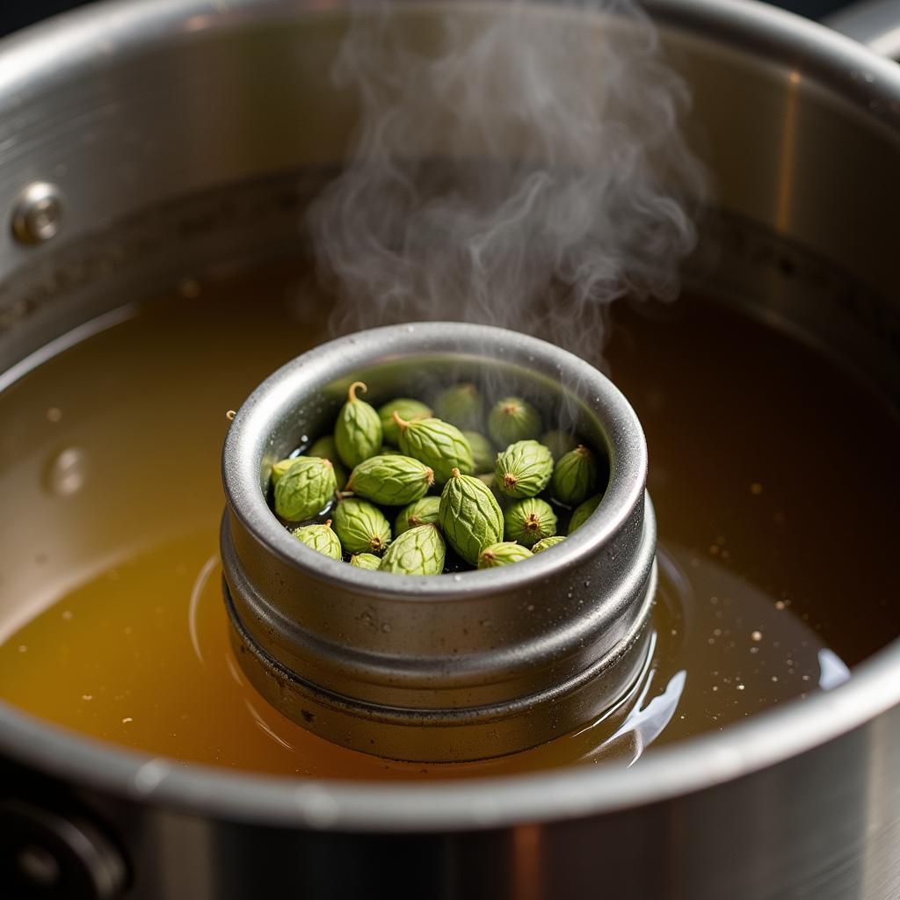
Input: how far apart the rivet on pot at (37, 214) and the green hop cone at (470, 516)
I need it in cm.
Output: approximately 18.5 cm
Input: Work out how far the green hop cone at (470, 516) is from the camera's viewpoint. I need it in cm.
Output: approximately 50.6 cm
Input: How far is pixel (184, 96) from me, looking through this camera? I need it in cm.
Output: approximately 63.4 cm
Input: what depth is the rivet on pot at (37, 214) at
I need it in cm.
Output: approximately 61.1 cm
